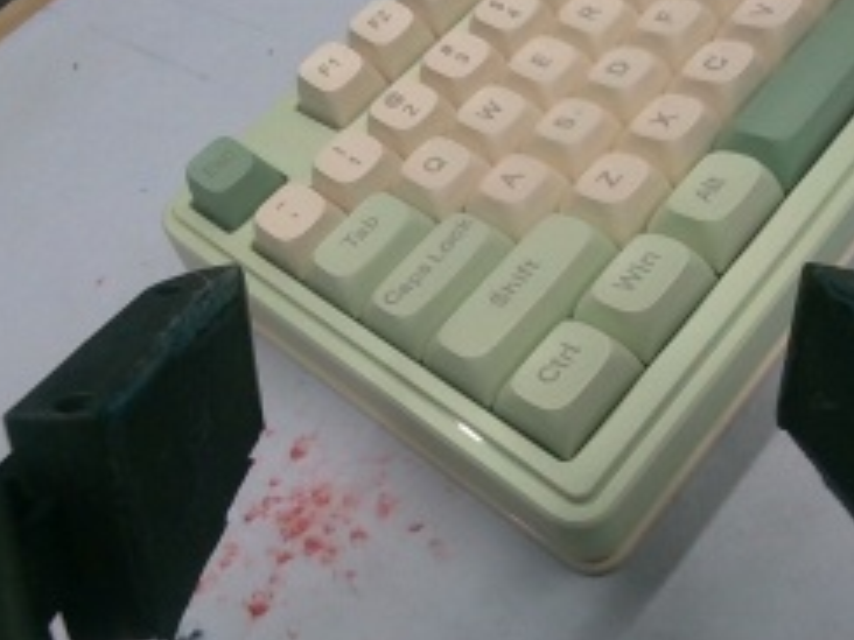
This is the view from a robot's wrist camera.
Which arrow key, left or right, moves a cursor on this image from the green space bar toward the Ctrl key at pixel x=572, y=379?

Left

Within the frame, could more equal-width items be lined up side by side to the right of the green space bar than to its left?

No

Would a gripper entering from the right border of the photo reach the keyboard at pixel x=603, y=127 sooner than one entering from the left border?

Yes

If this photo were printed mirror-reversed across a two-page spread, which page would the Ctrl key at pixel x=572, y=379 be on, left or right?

Left

